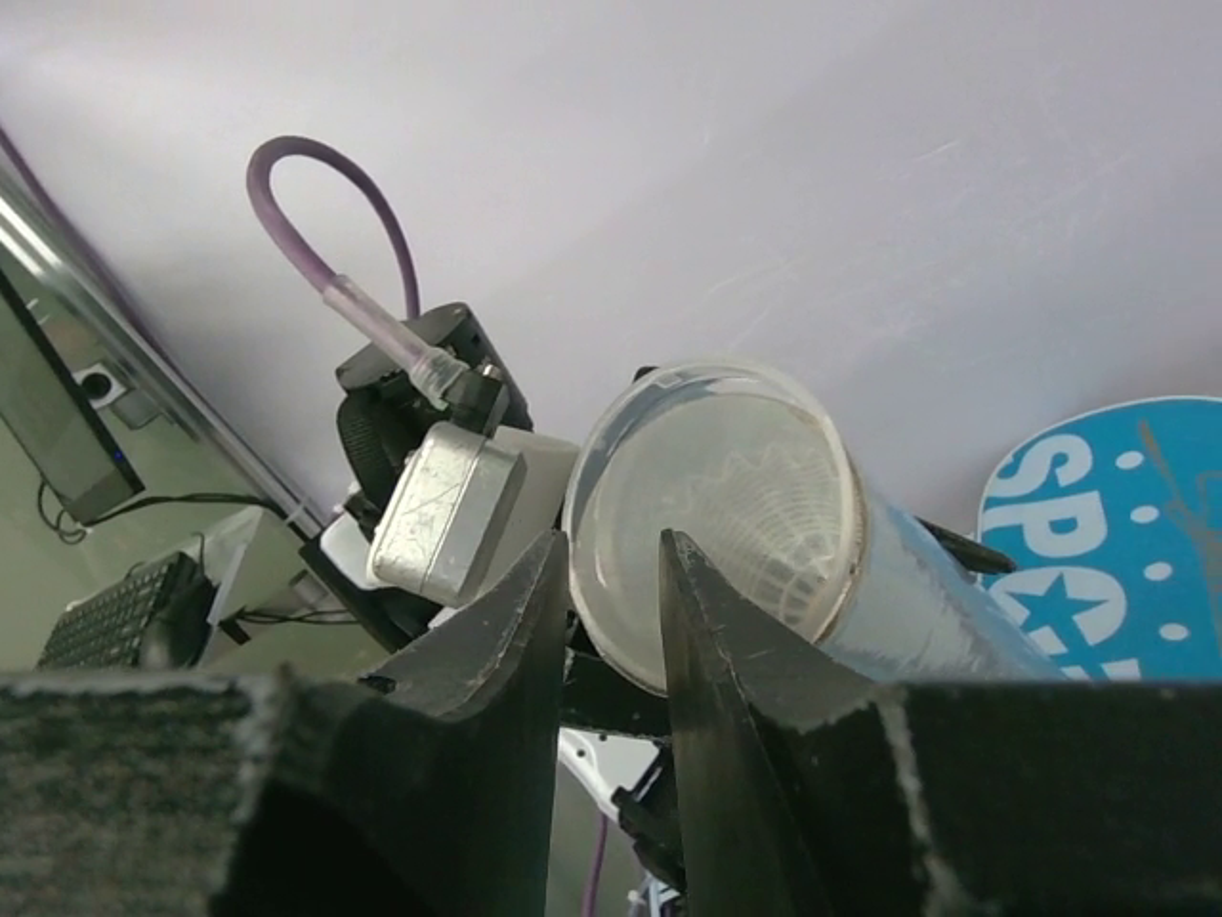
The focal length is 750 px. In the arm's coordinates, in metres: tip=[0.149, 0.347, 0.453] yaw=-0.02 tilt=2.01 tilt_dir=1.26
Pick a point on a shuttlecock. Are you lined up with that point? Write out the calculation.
Shuttlecock: pixel (743, 501)
Going straight down, the gripper lands at: (639, 584)
Gap right in the picture ≈ 0.026 m
Gap up in the picture ≈ 0.008 m
Picture right, in the arm's axes = (cos(yaw), sin(yaw)) = (cos(-0.02), sin(-0.02)) = (1.000, -0.020)
Picture up, in the arm's axes = (-sin(yaw), cos(yaw)) = (0.020, 1.000)
Move = gap right · picture right + gap up · picture up = 0.026 · (1.000, -0.020) + 0.008 · (0.020, 1.000) = (0.026, 0.007) m
Target = tip + move = (0.149, 0.347) + (0.026, 0.007) = (0.175, 0.354) m
Distance to move = √(0.026² + 0.007²) = 0.027 m
Lined up (within 0.02 m)? 0.027 ≥ 0.02, so no
